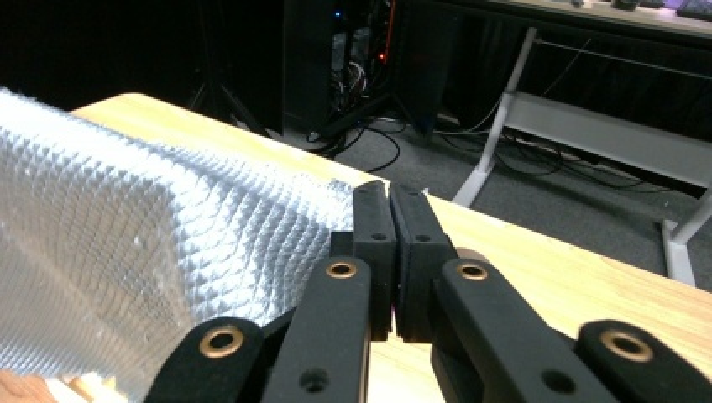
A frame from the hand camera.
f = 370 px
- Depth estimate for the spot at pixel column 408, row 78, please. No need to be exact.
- 1.75 m
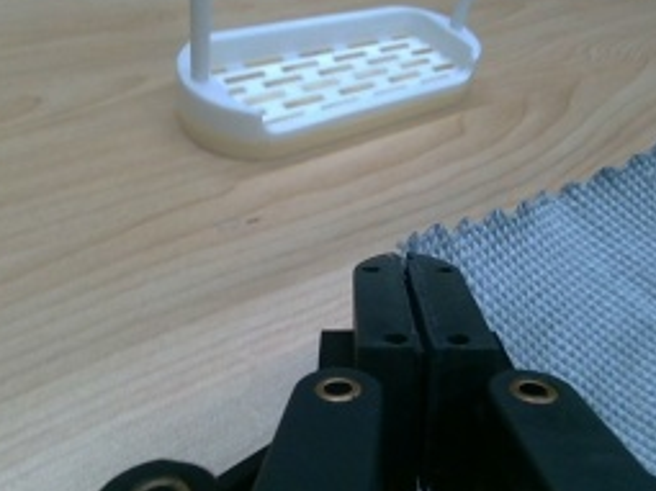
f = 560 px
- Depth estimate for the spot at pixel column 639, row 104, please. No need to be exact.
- 0.34 m
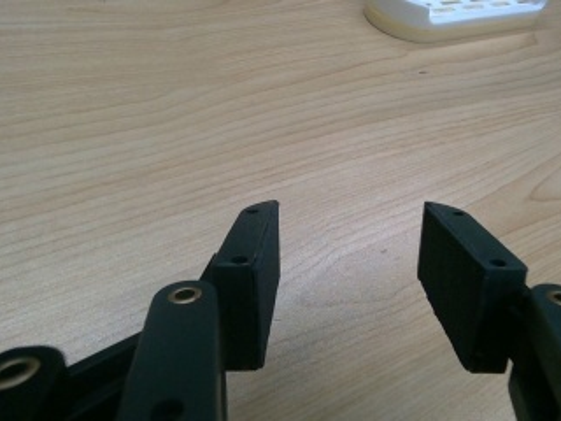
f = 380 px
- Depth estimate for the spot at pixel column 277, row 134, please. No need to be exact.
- 0.19 m
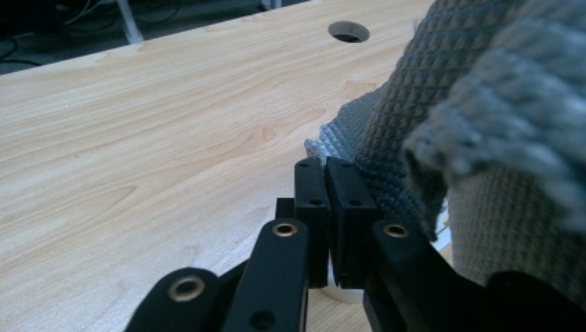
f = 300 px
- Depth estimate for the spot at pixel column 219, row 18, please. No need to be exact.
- 1.58 m
